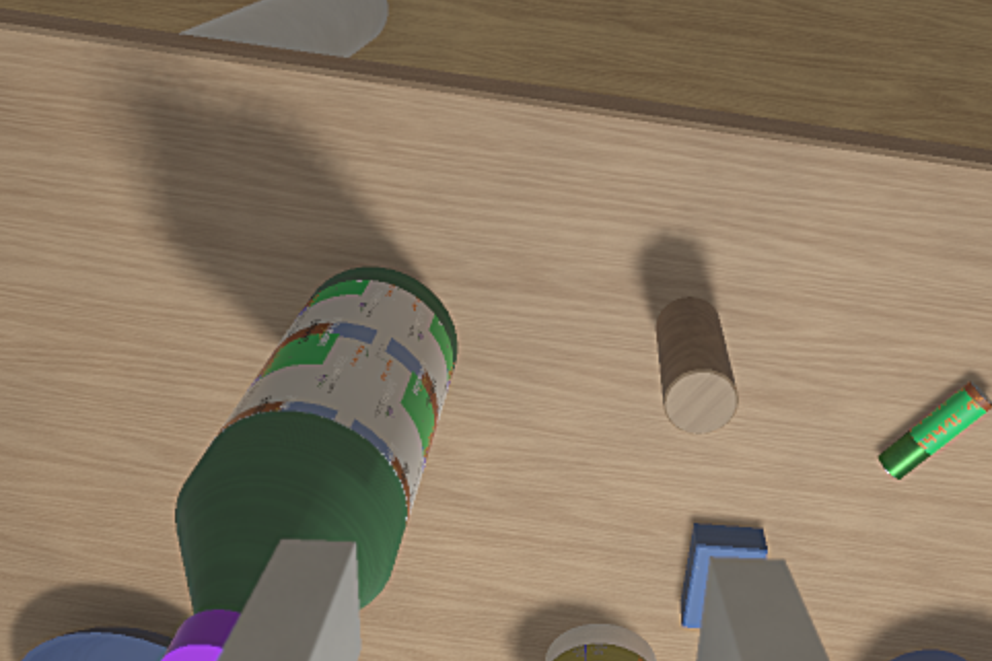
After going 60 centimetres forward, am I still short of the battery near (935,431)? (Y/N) N
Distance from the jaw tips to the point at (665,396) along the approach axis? ~19.6 centimetres
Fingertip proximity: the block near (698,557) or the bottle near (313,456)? the bottle
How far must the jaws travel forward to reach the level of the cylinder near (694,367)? ~19.6 centimetres
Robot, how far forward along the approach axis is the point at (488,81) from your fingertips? ~27.4 centimetres
